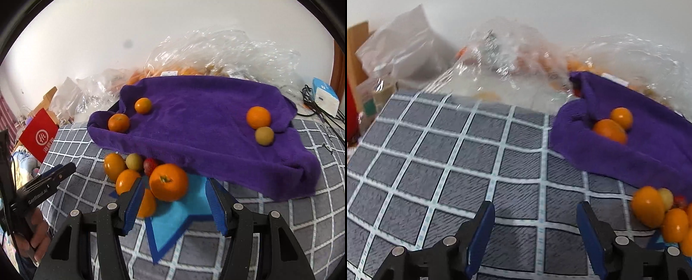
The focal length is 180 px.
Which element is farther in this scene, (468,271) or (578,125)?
(578,125)

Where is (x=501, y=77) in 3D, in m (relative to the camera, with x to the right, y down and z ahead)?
(-0.027, -0.093, 0.260)

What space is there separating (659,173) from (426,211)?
0.708 ft

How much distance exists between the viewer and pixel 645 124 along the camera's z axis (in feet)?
0.870

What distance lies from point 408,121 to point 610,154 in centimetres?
21.8

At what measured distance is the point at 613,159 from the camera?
15.7cm

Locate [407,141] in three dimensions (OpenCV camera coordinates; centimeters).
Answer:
(-11.8, -0.1, 16.8)

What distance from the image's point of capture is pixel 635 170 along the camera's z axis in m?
0.154

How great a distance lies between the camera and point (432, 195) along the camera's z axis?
0.133 m

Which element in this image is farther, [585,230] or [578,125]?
[578,125]

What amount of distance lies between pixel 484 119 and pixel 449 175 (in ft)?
0.258

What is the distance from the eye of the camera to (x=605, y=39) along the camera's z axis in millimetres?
320

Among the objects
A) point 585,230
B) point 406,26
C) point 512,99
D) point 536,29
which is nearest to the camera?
point 585,230

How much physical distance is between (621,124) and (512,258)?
0.683 ft

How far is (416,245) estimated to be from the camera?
10.0 centimetres

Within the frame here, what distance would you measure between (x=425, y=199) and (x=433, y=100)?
12.8 centimetres

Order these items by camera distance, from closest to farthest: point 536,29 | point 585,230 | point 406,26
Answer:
point 585,230 < point 406,26 < point 536,29

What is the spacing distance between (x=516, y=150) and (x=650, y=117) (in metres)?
0.278

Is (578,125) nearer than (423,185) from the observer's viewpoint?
No

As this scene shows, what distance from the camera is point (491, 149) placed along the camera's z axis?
17.8cm

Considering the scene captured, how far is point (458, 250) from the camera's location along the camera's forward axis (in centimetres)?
6.8

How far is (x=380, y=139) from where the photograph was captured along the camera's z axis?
16.4 centimetres

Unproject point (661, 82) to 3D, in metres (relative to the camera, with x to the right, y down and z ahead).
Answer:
(0.334, -0.149, 0.331)
